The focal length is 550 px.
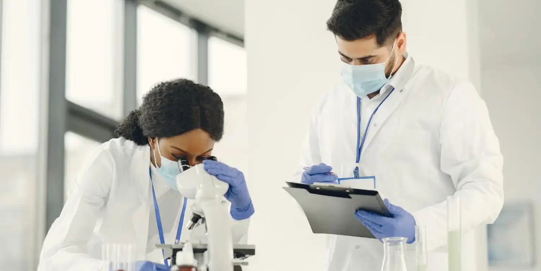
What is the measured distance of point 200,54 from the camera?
17.9 feet

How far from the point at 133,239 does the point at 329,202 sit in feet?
2.36

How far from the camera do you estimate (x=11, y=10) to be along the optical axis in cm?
381

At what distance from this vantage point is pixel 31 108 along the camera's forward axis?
393 centimetres

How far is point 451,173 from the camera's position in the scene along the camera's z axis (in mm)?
1894

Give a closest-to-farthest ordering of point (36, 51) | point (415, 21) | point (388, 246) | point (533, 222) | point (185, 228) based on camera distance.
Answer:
point (388, 246) < point (185, 228) < point (415, 21) < point (36, 51) < point (533, 222)

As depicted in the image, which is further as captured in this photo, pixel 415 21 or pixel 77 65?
pixel 77 65

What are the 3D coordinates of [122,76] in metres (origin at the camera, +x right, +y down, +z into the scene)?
(-1.28, -0.51, 4.75)

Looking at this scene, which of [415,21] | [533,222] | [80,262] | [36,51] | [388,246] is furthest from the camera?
[533,222]

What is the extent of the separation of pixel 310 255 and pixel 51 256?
1.63m

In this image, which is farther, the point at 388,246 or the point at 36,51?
the point at 36,51

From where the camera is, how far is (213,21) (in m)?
5.41

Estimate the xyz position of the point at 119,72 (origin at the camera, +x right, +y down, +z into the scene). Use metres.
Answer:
(-1.30, -0.54, 4.75)

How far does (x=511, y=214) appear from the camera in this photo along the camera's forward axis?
6.48m

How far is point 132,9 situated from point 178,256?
403 centimetres

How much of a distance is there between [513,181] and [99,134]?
4.72m

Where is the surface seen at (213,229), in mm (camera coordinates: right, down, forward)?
(-137, 226, 1332)

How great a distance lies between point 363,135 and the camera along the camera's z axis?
2.04 meters

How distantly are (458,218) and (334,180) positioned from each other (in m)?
0.64

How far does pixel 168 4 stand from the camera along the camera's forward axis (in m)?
5.07

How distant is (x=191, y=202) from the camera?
205 cm

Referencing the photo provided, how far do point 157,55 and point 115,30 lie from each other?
1.52 ft

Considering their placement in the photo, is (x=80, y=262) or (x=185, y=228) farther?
(x=185, y=228)
